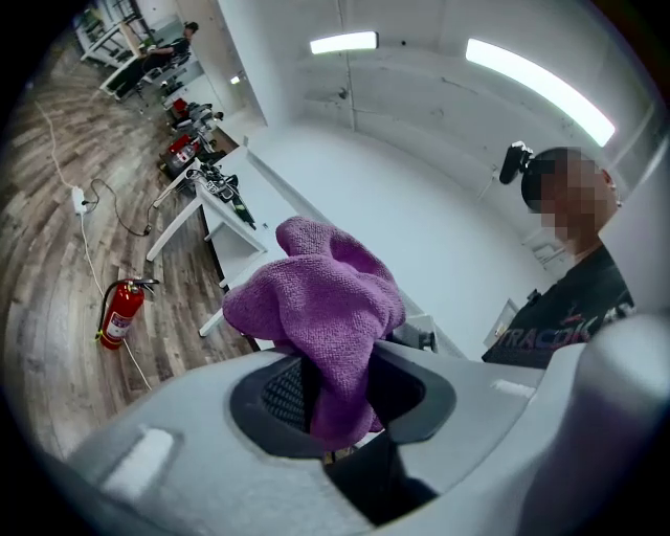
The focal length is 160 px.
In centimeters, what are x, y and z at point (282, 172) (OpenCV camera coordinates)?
(-80.6, -134.3, 201.4)

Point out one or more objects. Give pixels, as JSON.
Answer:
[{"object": "purple cloth", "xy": [325, 305]}]

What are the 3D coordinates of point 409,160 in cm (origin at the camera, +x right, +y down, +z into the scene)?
(95.3, -140.5, 178.8)

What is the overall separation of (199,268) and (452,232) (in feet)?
8.786

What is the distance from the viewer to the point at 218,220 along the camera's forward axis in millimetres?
2062

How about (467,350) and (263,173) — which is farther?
(263,173)

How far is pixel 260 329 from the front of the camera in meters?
0.093

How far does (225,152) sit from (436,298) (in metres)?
5.143

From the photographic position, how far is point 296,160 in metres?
2.069

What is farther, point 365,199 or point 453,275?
point 365,199

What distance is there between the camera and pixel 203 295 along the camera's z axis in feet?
4.041

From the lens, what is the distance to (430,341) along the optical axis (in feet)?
0.621

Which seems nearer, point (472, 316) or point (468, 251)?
point (472, 316)

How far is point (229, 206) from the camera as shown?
132.6 cm

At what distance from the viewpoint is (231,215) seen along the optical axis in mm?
1218

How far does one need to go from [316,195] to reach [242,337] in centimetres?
171.7

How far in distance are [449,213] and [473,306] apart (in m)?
0.972

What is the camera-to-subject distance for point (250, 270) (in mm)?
1658
